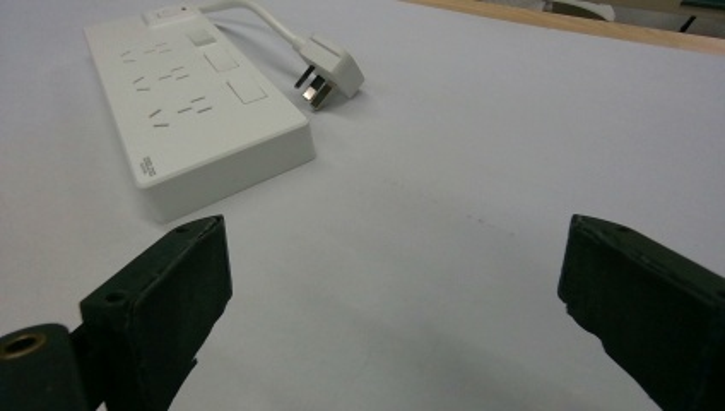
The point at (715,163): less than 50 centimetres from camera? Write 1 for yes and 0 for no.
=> 1
